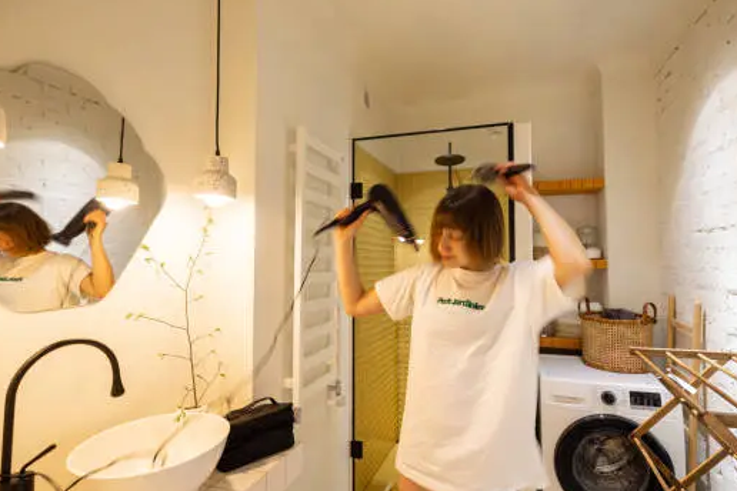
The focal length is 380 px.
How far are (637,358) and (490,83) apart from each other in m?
1.91

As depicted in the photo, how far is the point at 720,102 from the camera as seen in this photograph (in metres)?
1.49

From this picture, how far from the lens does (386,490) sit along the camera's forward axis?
7.16ft

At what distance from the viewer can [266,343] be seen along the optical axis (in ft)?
4.49

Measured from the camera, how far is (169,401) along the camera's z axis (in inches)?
50.0

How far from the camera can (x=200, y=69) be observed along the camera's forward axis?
1.35 meters

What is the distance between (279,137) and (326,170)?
307mm

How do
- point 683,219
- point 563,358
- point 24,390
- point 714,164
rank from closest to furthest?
1. point 24,390
2. point 714,164
3. point 683,219
4. point 563,358

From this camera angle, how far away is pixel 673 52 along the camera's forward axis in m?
1.92

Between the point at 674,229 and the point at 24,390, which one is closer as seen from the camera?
the point at 24,390

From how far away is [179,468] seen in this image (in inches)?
32.5

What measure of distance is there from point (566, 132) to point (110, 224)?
2.66 m

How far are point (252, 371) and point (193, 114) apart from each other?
0.90 m

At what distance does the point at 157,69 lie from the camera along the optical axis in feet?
4.06

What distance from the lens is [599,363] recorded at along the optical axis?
1.98 m

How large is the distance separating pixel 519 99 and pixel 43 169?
266cm

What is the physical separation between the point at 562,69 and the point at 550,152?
0.55 m

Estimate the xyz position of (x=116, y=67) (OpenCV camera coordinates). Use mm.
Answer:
(-727, -519, 1131)

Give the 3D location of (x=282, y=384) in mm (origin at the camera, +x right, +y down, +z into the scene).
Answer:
(-313, 511, 1452)

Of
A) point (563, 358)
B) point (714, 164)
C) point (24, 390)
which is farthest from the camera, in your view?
point (563, 358)

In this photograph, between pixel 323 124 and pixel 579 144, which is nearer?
pixel 323 124

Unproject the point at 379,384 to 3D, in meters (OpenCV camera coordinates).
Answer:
(0.07, 0.82, 2.29)

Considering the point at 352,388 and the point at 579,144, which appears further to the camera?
the point at 579,144
